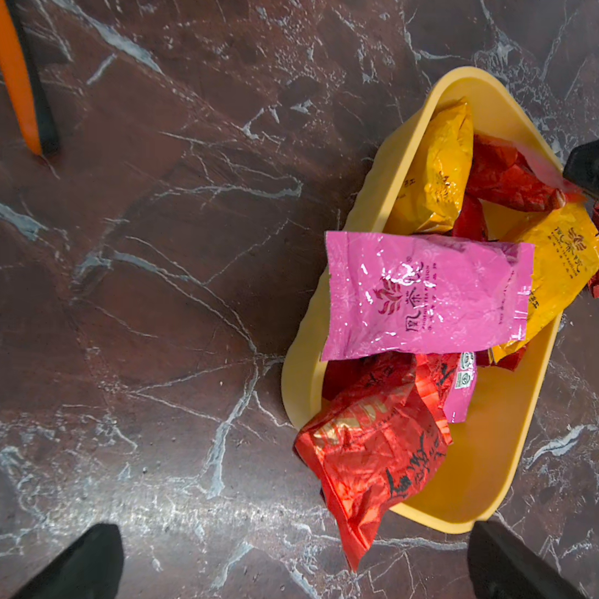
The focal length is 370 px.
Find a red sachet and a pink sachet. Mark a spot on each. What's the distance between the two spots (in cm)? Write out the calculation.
Red sachet: pixel (373, 443), depth ≈ 15.6 cm
Pink sachet: pixel (425, 294), depth ≈ 16.7 cm
Gap in the image plane ≈ 6.5 cm
Depth gap = 16.7 − 15.6 = 1.1 cm
Straight-line distance = √(gap in the image plane² + depth gap²) = √(6.5² + 1.1²) = 6.6 cm
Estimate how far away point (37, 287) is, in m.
0.178
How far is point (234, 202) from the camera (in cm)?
22.2
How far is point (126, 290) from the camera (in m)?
0.196
